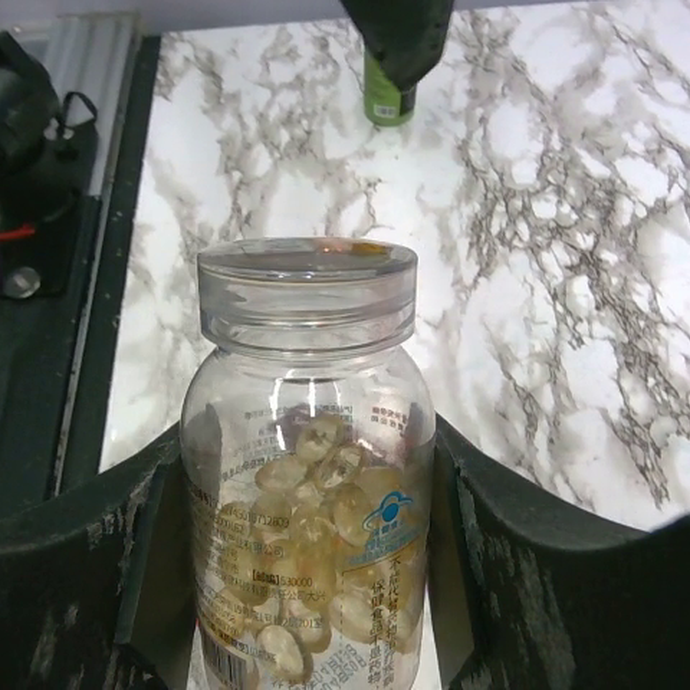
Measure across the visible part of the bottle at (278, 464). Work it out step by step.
Actual size ~ 4.6 cm
Edges: (183, 464), (431, 464)
Apparent size = 431 - 183 = 248 px
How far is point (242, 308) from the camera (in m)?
0.089
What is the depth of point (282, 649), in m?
0.098
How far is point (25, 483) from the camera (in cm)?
39.3
